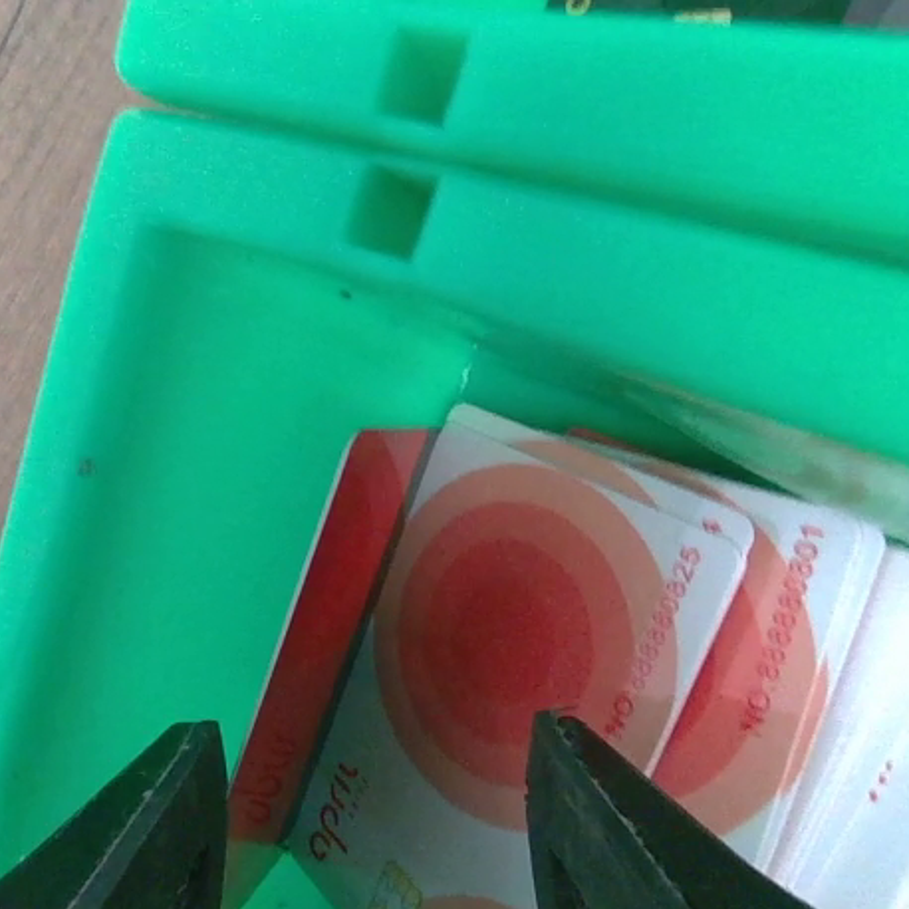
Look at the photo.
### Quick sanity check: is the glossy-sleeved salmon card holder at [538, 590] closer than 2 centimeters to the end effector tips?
no

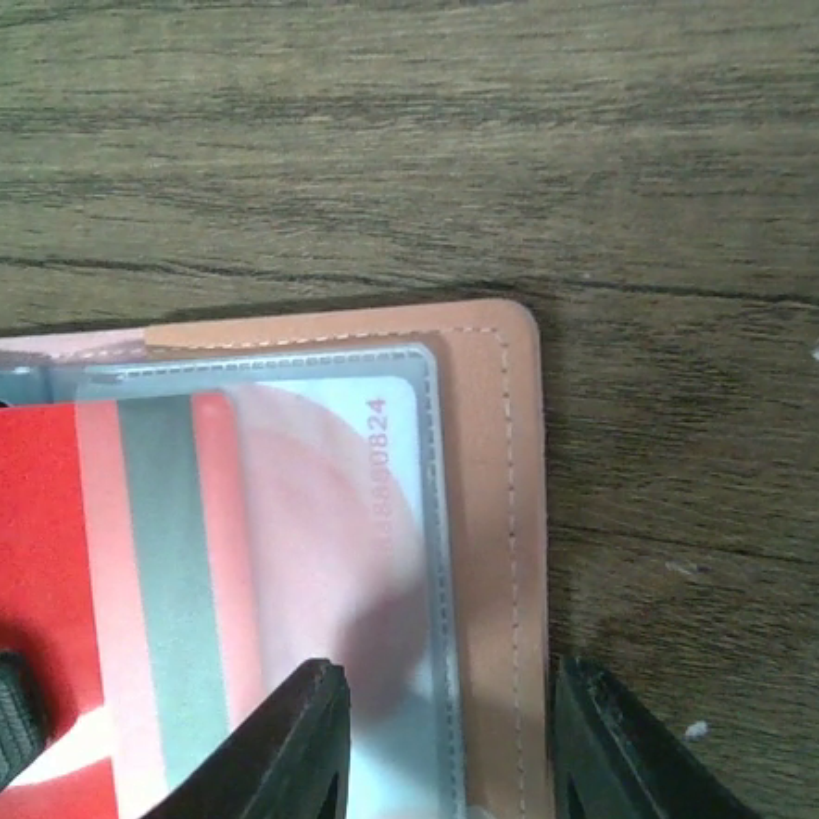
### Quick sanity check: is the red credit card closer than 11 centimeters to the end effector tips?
yes

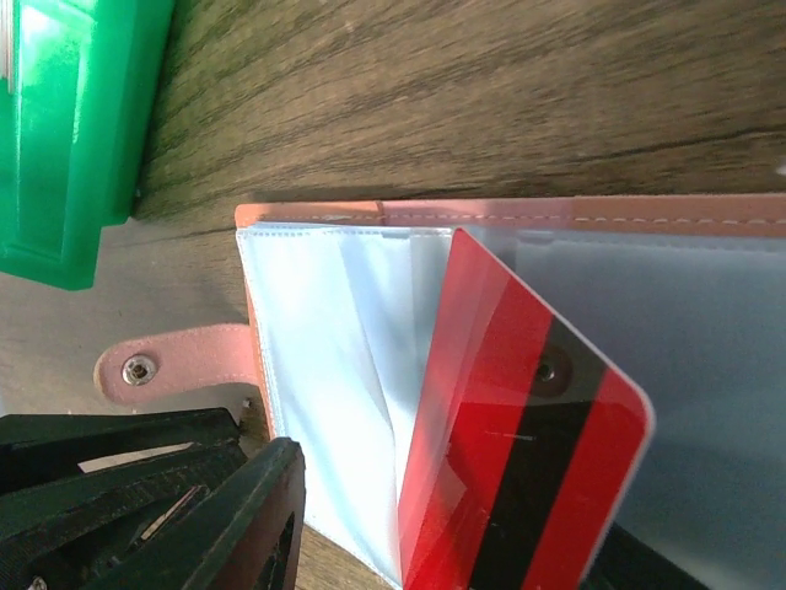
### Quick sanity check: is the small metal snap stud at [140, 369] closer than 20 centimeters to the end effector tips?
yes

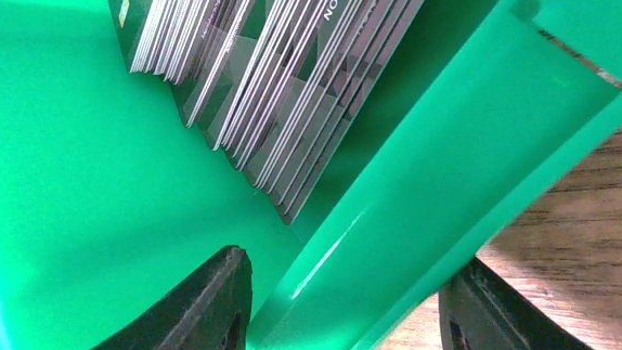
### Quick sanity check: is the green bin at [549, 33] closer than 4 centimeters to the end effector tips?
no

